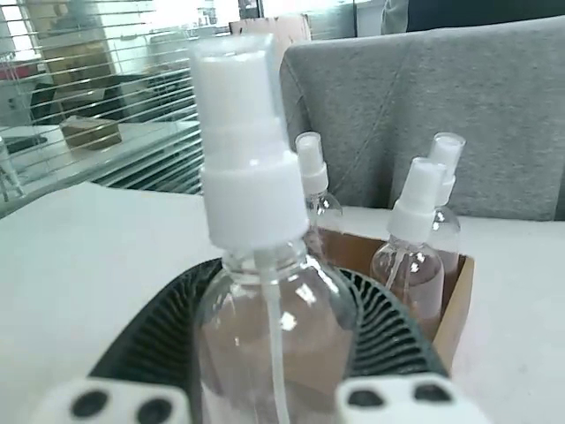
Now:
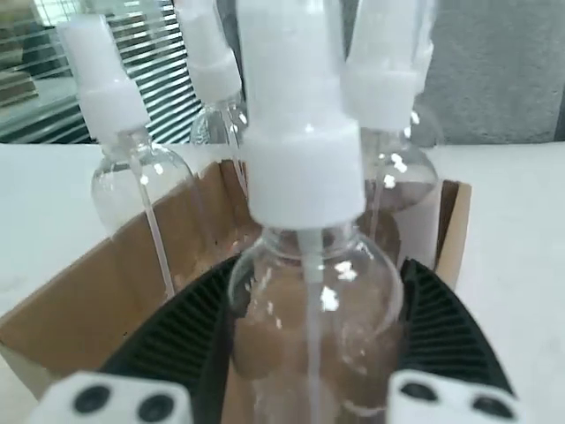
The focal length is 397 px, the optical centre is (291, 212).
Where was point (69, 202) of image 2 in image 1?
[168, 240]
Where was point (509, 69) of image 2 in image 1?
[517, 162]
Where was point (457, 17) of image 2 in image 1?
[476, 124]
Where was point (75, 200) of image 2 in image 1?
[173, 238]
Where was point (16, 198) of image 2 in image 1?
[125, 233]
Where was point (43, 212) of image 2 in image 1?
[150, 246]
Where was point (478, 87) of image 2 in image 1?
[492, 174]
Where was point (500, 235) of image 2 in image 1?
[501, 291]
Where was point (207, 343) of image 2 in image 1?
on the gripper
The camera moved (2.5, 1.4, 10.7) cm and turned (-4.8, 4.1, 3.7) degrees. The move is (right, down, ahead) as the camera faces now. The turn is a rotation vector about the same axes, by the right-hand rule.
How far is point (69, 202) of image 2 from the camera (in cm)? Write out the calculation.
Match in image 1: (168, 240)
Lens distortion: small
Without the rotation = (168, 240) rotated by (4.8, -4.1, -3.7) degrees = (138, 216)
Parallax in x = 138 − 69 = 69 px
Pixels from centre = 138 − 291 = -153 px
Depth = (focal length × move right − pixels from centre × move ahead) ÷ parallax = (397 × 2.5 − (-153) × 10.7) ÷ 69 = (992.5 − (-1637.1)) ÷ 69 = 2629.6 ÷ 69 = 38.1 cm
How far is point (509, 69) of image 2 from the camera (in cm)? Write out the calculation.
Match in image 1: (517, 162)
Lens distortion: small
Without the rotation = (517, 162) rotated by (4.8, -4.1, -3.7) degrees = (479, 117)
Parallax in y = 117 − 69 = 48 px
Pixels from centre = 117 − 212 = -95 px
Depth = (focal length × move down − pixels from centre × move ahead) ÷ parallax = (397 × 1.4 − (-95) × 10.7) ÷ 48 = (555.8 − (-1016.5)) ÷ 48 = 1572.3 ÷ 48 = 32.8 cm
